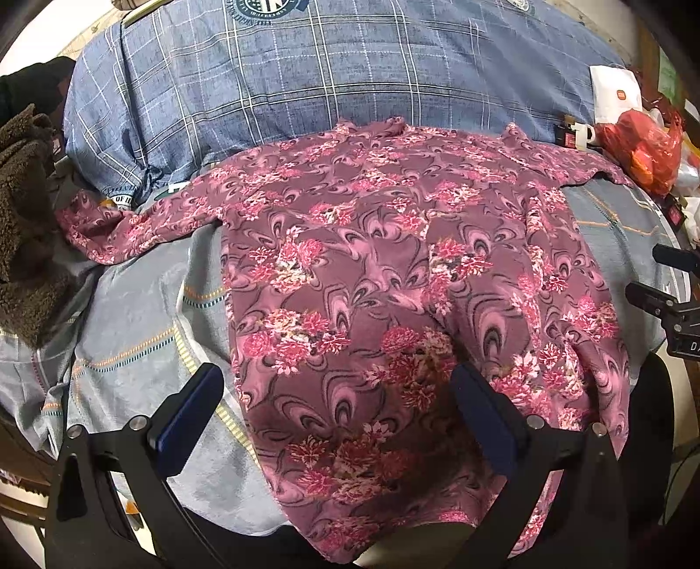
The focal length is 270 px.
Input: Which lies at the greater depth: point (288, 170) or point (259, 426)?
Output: point (288, 170)
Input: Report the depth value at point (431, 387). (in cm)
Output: 15.4
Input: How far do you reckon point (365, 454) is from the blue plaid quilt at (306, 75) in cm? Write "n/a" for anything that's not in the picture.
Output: 52.3
